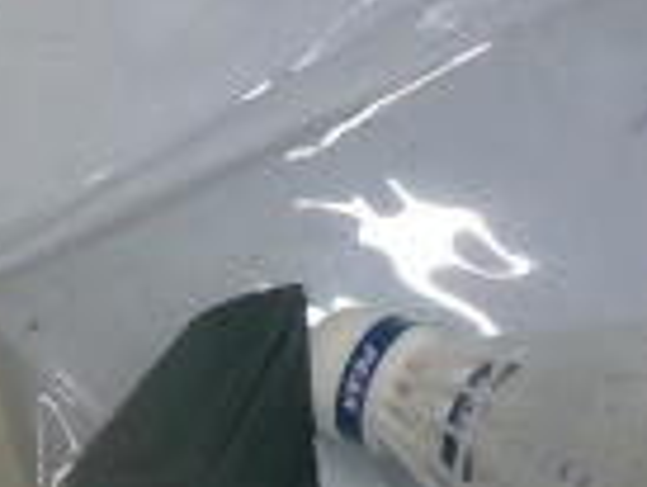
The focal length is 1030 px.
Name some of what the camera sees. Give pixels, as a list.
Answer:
- white shuttlecock (550, 437)

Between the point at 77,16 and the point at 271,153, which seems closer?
the point at 271,153

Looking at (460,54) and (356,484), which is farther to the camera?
(460,54)

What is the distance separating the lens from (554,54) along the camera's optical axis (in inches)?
9.29

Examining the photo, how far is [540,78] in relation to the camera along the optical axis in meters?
0.234

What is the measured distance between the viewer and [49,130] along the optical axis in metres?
0.254

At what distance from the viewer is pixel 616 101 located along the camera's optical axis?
0.227m

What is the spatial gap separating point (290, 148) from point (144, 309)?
4.8 cm

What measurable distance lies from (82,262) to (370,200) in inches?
2.50

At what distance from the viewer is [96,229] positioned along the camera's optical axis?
0.239 metres

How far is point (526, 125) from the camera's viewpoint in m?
0.229

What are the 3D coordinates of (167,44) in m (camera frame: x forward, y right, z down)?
(0.259, -0.036, -0.047)

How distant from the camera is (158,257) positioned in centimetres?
23.2

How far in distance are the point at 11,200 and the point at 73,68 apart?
0.121 feet

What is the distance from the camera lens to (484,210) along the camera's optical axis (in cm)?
22.2

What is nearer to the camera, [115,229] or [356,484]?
[356,484]

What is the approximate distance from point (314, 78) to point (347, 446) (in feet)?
0.295

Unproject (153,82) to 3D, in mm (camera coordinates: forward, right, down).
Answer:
(255, -38, -38)
